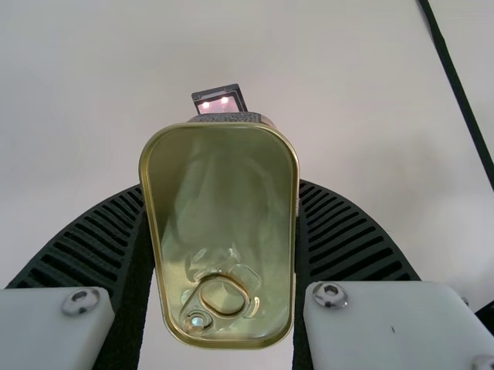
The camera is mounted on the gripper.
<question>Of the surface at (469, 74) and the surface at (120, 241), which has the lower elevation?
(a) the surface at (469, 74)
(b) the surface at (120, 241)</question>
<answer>(a)</answer>
